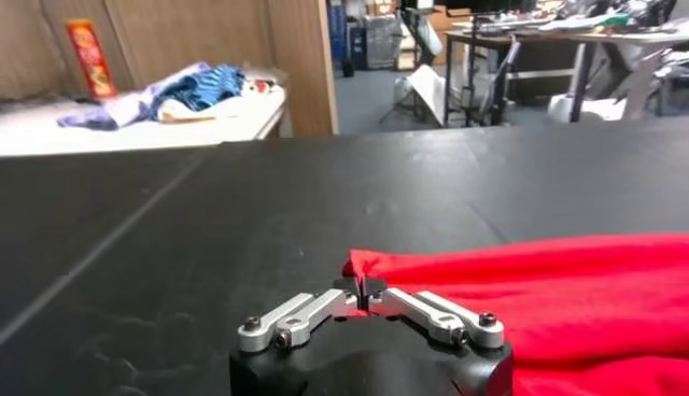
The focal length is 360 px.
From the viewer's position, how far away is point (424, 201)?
35.1cm

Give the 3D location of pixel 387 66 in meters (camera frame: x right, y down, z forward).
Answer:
(0.713, -2.255, 5.981)

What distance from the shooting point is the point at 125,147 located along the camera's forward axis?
23.41 inches

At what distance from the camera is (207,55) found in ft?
4.065

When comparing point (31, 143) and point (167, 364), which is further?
point (31, 143)

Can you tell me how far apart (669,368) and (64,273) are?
0.402 meters

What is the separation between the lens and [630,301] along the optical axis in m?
0.200

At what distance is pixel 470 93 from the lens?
6.913 ft

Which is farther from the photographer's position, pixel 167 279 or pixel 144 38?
pixel 144 38

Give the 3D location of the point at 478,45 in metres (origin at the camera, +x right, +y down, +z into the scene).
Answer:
(0.804, -0.924, 2.117)

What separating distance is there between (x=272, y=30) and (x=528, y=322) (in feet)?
4.218

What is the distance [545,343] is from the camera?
17.9 centimetres

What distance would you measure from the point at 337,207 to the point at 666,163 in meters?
0.363

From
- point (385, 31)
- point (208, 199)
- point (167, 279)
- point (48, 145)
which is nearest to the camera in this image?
point (167, 279)

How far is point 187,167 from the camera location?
48.0 centimetres

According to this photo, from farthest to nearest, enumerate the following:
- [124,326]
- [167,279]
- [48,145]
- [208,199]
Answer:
[48,145] > [208,199] > [167,279] > [124,326]

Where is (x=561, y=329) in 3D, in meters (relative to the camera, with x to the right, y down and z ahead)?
(0.113, 0.068, 0.183)

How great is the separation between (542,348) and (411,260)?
0.094m

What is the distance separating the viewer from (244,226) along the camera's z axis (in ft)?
1.097

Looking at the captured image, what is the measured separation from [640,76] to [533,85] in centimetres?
237.9

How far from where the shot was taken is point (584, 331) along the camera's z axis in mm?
181

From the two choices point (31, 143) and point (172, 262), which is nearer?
point (172, 262)

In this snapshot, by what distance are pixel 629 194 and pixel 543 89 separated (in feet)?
12.630
